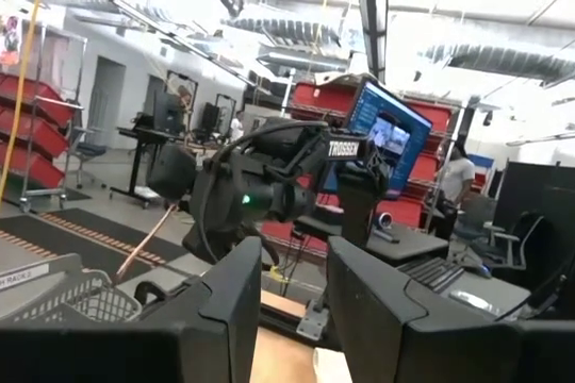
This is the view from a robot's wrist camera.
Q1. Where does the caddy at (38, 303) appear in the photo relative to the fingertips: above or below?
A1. below

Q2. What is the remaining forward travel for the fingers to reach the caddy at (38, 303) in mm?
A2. 248

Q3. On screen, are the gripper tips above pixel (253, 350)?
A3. yes

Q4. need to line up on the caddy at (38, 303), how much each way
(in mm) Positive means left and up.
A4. +286, -211

